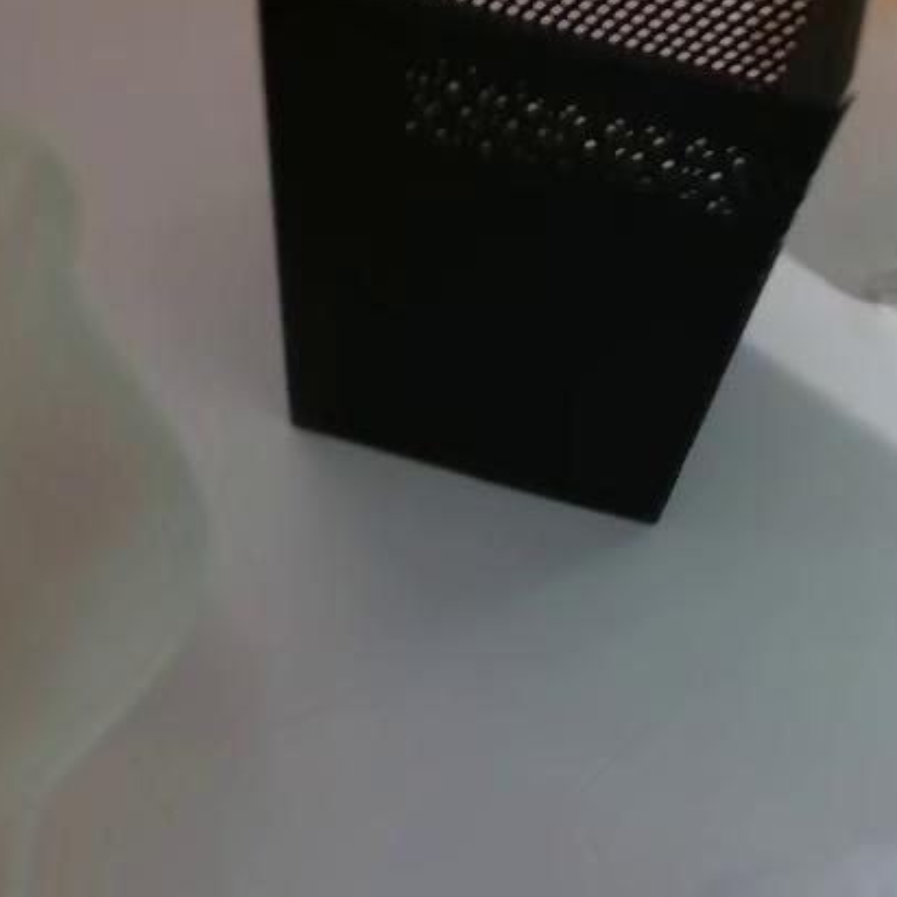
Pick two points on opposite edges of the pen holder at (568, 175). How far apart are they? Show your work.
Physical size ≈ 7.5 cm
Opposite edges: (273, 186), (808, 186)
Size in the image = 808 - 273 = 535 px
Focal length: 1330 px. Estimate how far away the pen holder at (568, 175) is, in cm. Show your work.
Distance from the camera = focal length · physical size / size in the image = 1330 · 7.5 / 535 = 18.6 cm
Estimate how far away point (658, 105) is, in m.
0.16
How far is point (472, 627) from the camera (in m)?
0.23
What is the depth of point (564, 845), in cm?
21.3
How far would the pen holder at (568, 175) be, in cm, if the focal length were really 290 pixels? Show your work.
Distance from the camera = focal length · physical size / size in the image = 290 · 7.5 / 535 = 4.1 cm
